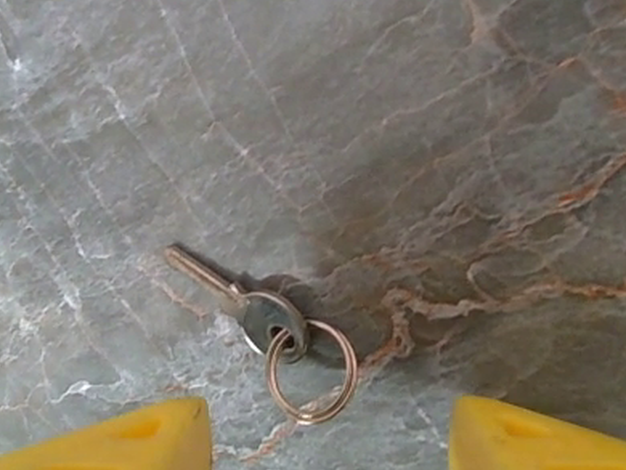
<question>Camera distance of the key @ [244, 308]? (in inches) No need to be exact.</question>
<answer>4in, roughly.</answer>
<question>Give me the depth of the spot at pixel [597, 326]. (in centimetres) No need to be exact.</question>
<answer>I'd say 8cm.</answer>
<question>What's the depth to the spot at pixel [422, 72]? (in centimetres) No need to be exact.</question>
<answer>Maybe 8cm.</answer>
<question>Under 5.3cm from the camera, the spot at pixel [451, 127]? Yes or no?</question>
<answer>No</answer>
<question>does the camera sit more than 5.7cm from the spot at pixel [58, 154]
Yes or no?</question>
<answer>Yes</answer>
